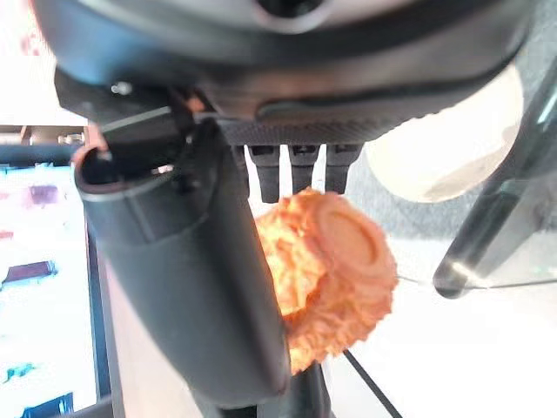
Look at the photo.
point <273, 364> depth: 82 mm.
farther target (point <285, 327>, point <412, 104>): Point <285, 327>.
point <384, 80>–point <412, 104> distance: 10 mm.
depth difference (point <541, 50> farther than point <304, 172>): 88 mm.
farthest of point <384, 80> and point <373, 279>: Point <373, 279>.
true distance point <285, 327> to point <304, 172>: 82 mm.
